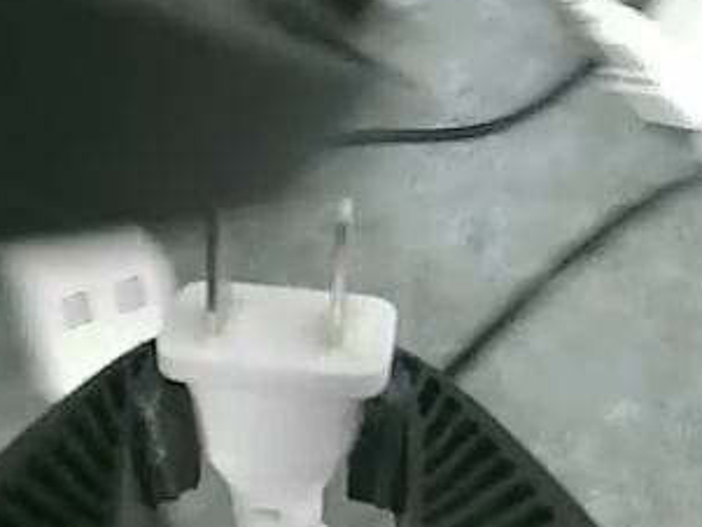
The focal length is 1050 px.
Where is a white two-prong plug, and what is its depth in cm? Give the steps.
Pixel: (281, 364)
Endpoints: (201, 430), (393, 352)
Span in pixels = √((393 − 201)² + (430 − 352)²) = 207 px
True span ≈ 2.4 cm
Distance = focal length × true span ÷ span in pixels = 1050 × 2.4 ÷ 207 = 12.2 cm
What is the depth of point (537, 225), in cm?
30.1
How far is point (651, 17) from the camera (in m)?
0.31
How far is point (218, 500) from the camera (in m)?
0.26
